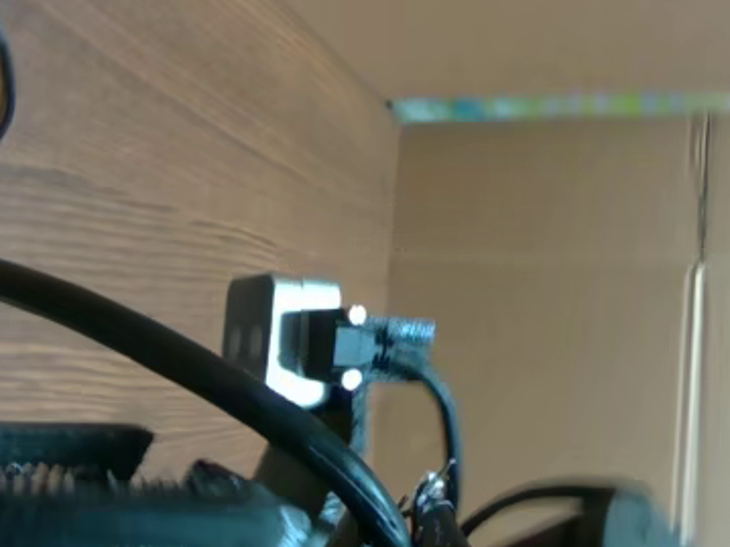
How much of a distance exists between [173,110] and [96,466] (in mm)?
404

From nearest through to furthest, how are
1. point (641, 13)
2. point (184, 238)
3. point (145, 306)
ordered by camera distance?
1. point (145, 306)
2. point (184, 238)
3. point (641, 13)

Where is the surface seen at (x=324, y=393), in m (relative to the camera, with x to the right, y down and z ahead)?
(-0.012, 0.036, 0.196)

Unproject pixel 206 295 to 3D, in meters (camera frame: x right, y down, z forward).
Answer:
(-0.144, 0.021, 0.616)

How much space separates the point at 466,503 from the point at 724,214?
1.735ft

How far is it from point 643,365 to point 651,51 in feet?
1.291

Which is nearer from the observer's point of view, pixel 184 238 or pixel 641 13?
pixel 184 238

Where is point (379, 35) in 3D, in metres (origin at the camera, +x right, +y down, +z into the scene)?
(0.018, -0.278, 0.781)

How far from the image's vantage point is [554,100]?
90.5 centimetres

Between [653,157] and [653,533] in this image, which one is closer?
[653,533]

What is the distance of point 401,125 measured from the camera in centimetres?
103.7

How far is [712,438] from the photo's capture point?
0.805 meters

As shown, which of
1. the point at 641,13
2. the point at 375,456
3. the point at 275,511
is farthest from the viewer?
the point at 375,456

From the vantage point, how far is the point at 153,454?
55.5cm

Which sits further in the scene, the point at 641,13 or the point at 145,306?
the point at 641,13

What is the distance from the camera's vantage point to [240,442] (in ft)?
2.192

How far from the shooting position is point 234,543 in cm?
12.9

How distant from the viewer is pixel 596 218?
0.900 metres

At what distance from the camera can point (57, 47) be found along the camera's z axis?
46.1cm

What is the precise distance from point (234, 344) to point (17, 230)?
0.957 ft

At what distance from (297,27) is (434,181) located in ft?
1.138

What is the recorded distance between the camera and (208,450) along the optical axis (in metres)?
0.621

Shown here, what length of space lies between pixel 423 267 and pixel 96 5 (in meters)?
0.609
